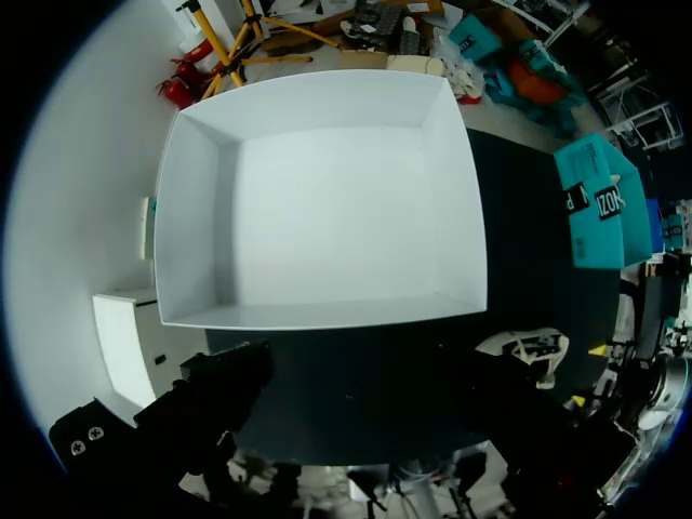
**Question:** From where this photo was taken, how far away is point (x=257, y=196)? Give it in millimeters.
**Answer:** 337 mm

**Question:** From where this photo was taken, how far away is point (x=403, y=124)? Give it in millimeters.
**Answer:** 333 mm

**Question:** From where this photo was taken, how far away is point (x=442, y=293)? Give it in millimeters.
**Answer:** 325 mm

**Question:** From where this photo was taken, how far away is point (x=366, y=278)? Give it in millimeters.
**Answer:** 344 mm

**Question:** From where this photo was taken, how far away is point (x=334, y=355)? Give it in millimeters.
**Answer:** 346 mm

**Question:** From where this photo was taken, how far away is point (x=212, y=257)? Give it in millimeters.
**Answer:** 331 mm

